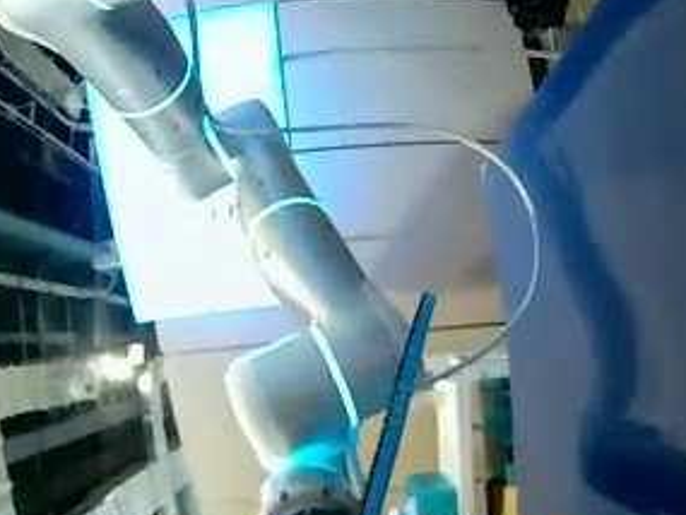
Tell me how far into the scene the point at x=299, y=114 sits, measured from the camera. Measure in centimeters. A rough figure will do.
Somewhere near 220 centimetres.
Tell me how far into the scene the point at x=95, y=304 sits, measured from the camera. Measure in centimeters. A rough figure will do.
Somewhere near 587 centimetres.
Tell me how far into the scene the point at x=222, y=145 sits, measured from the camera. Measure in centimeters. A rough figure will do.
Somewhere near 58 centimetres.
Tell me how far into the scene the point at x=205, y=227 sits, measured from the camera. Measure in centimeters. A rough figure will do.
Somewhere near 168 centimetres.
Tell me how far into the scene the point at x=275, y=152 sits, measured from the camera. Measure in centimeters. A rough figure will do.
Somewhere near 58 centimetres.
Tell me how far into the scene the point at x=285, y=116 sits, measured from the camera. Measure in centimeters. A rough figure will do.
Somewhere near 158 centimetres.
